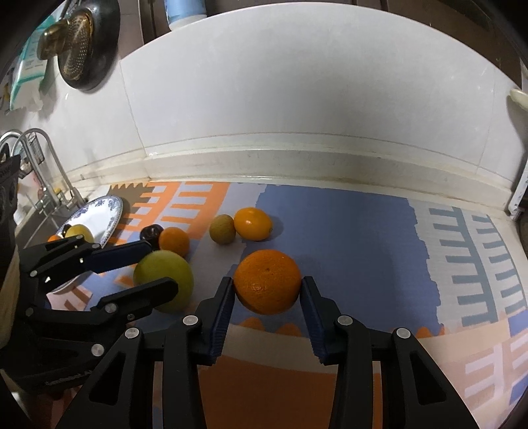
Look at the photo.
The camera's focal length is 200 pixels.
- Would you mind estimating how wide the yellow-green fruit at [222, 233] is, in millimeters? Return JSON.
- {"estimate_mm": 26}
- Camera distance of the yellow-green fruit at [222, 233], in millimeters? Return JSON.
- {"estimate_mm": 189}
